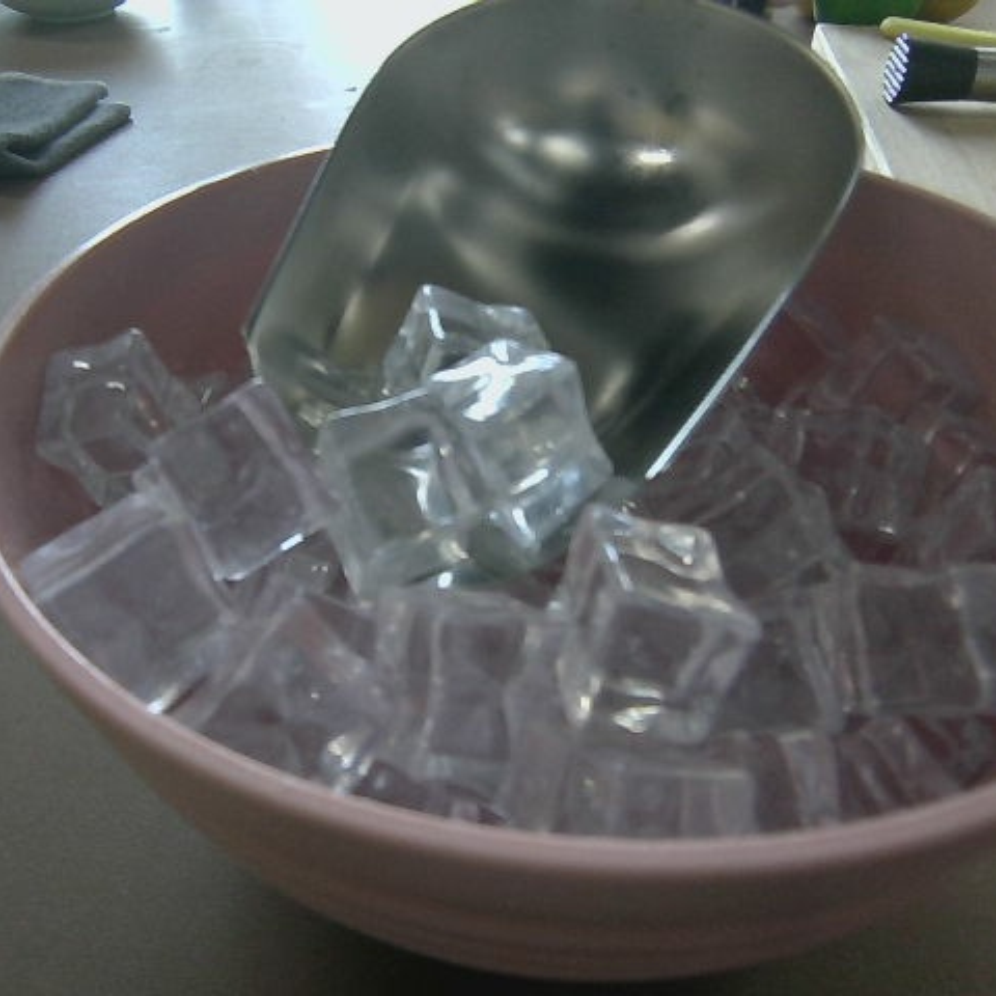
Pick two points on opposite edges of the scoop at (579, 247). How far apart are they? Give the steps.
Real span ≈ 9.6 cm
Endpoints: (350, 120), (752, 343)
Span in pixels = √((752 - 350)² + (343 - 120)²) = 460 px
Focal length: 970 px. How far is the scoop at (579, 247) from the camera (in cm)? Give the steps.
Distance from the camera = focal length × real span / span in pixels = 970 × 9.6 / 460 = 20.2 cm
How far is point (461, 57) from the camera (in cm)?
20.8
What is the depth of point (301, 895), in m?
0.135
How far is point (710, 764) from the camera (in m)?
0.140
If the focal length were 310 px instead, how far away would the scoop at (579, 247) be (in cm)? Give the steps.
Distance from the camera = focal length × real span / span in pixels = 310 × 9.6 / 460 = 6.5 cm
